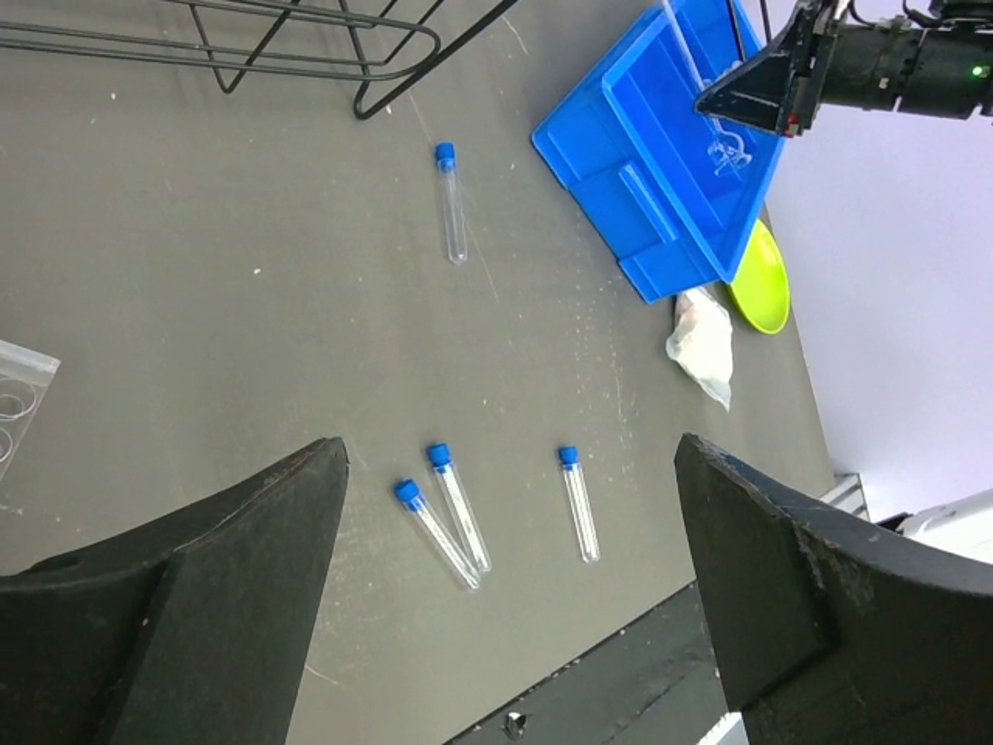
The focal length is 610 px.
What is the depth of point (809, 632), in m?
0.081
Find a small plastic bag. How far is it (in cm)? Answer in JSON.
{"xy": [698, 345], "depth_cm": 57.8}
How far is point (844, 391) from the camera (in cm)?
82.2
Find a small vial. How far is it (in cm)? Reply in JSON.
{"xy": [439, 457], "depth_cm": 37.4}
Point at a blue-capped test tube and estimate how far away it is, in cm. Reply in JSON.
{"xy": [408, 492], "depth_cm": 35.5}
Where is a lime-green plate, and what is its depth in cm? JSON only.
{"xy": [761, 287], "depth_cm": 72.3}
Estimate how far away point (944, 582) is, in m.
0.060
